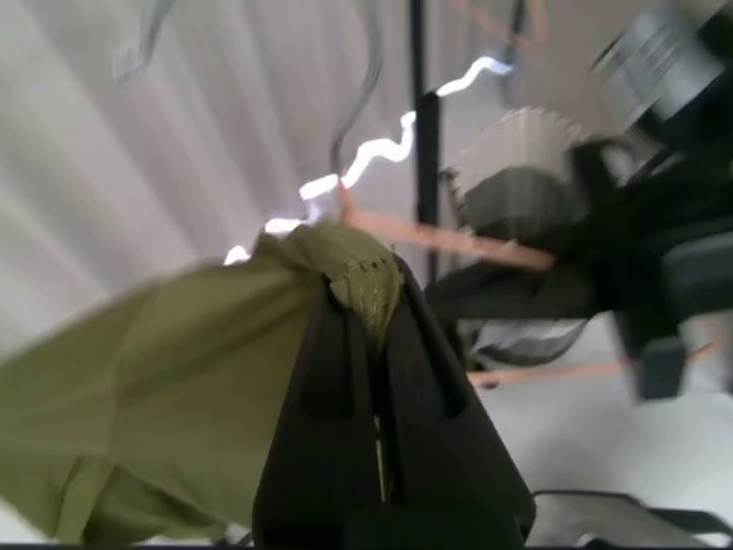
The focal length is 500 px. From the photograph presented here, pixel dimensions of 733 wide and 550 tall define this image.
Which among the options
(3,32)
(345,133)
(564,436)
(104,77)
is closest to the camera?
(3,32)

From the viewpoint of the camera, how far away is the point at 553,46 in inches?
63.05

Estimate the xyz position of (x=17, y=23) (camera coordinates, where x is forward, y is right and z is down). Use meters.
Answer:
(0.807, -0.612, -0.443)

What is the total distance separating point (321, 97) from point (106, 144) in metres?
0.628

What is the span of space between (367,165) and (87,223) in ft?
2.994

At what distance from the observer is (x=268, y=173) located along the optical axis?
144.4 cm

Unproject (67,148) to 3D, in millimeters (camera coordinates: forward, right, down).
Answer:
(996, -637, -270)

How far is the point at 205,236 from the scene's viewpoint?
141.4 cm

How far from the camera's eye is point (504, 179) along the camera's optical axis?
124.8 cm

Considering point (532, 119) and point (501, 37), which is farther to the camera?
point (501, 37)

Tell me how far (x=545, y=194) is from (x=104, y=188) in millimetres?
1058

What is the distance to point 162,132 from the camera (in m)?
1.130

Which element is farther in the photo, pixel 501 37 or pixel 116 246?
pixel 501 37

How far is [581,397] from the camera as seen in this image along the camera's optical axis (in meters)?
1.212

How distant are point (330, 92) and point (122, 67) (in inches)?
24.32

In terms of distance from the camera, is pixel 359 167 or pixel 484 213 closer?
pixel 484 213

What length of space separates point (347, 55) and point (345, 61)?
17 millimetres

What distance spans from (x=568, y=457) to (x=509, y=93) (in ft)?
4.081

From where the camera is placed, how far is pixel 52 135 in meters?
0.957

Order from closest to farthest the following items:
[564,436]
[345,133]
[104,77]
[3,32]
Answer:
[3,32] → [104,77] → [564,436] → [345,133]

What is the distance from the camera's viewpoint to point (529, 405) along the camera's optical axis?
121.1 cm

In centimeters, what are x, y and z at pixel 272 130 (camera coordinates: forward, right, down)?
(136.4, -26.4, -40.3)

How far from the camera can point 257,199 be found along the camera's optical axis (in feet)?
4.820
